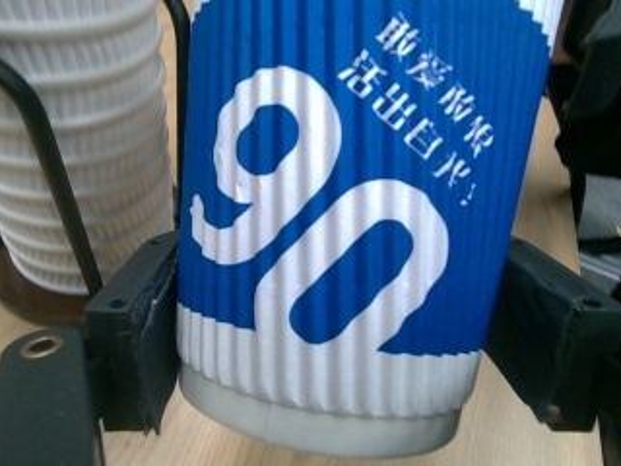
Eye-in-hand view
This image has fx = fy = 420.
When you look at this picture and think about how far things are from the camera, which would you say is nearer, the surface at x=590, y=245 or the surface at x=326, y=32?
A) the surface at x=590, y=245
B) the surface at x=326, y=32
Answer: B)
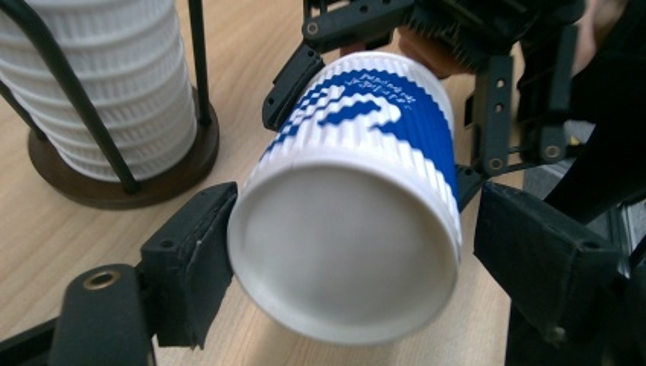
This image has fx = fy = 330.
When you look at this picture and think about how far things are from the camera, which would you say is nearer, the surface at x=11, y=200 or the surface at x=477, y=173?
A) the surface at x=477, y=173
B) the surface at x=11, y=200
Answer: A)
